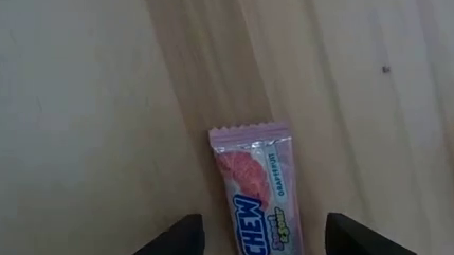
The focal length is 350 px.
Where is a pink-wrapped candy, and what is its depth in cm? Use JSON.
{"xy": [252, 147], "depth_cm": 10.5}
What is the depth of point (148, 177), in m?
0.105
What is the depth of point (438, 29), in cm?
11.9
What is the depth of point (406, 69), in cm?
11.8
